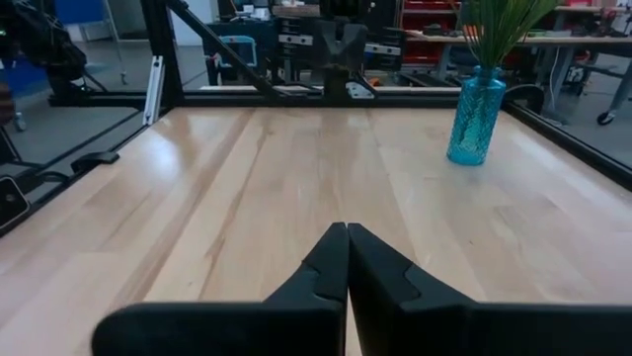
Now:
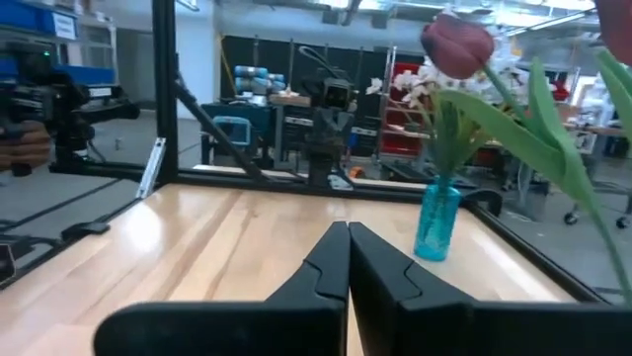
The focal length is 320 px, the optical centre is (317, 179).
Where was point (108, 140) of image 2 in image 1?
[112, 75]
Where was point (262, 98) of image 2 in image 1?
[264, 11]
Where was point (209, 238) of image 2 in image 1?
[225, 159]
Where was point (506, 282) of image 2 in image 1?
[556, 185]
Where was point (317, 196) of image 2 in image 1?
[336, 107]
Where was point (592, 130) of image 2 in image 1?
out of view
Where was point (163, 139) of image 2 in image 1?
[160, 58]
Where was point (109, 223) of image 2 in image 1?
[118, 152]
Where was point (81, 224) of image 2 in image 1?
[91, 155]
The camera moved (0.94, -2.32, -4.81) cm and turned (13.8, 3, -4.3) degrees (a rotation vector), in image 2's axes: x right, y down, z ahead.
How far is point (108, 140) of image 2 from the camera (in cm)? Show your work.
Same point in image 1: (112, 75)
Lens distortion: small
With the camera's turn undone = (112, 75) rotated by (-13.8, -3, 4.3) degrees = (105, 138)
Shift in x = 105 - 108 = -3 px, too small to triangulate
Depth ≈ 417.0 cm
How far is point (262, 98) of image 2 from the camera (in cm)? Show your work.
Same point in image 1: (264, 11)
Lens distortion: small
With the camera's turn undone = (264, 11) rotated by (-13.8, -3, 4.3) degrees = (261, 95)
Shift in y = 95 - 98 = -3 px, too small to triangulate
Depth ≈ 277.6 cm
